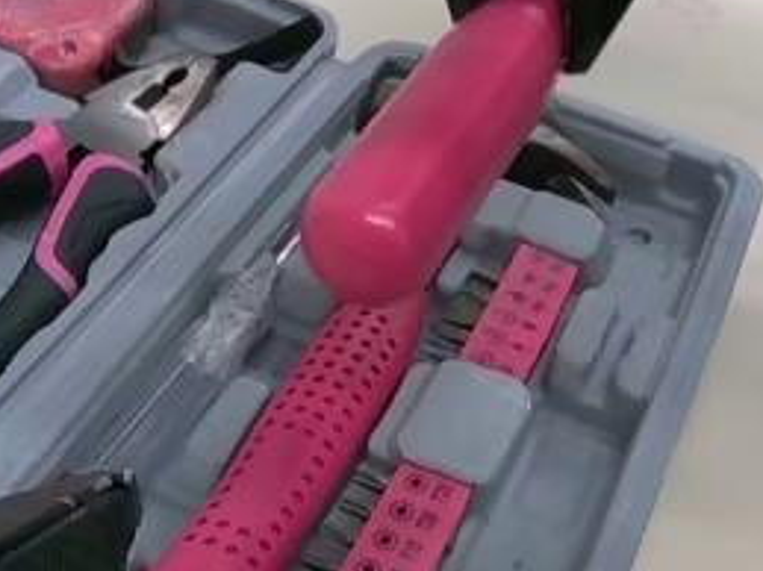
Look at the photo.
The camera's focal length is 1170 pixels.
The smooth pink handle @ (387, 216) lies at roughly 7 inches from the camera.
